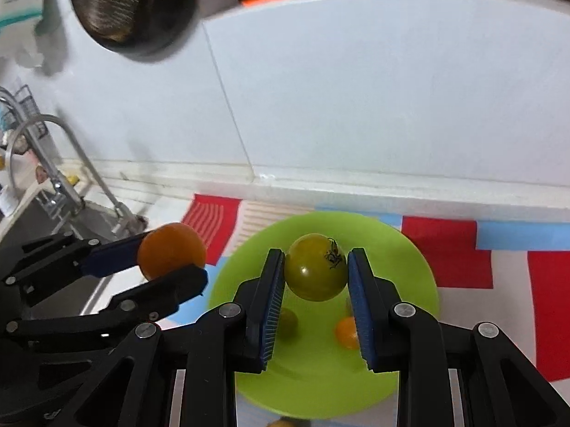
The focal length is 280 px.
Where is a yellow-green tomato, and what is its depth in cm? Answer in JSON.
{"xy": [315, 267], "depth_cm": 11.1}
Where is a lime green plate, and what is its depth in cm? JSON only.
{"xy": [312, 378], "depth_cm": 19.4}
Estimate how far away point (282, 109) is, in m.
0.278
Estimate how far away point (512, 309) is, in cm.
20.4
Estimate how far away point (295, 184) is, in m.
0.333
